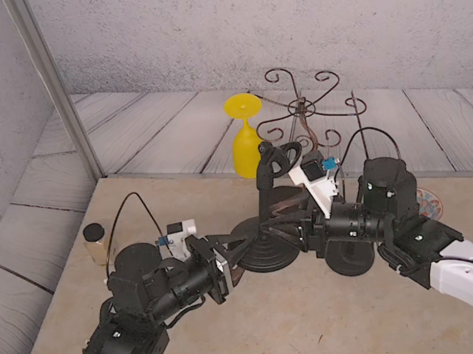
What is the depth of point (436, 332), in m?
0.94
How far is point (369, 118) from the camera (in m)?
1.15
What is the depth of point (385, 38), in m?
0.99
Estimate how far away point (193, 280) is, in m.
0.64
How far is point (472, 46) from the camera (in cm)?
99.6
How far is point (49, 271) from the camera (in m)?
1.02
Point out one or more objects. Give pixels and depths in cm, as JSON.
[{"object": "black round stand base", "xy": [353, 258], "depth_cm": 106.4}, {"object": "spice jar black lid", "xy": [94, 232], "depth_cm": 99.2}, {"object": "scrolled wire holder", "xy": [307, 110], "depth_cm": 92.1}]
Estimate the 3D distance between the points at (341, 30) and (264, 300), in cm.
60.1
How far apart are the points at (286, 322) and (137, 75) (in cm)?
64.7
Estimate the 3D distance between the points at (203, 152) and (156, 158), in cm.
12.8
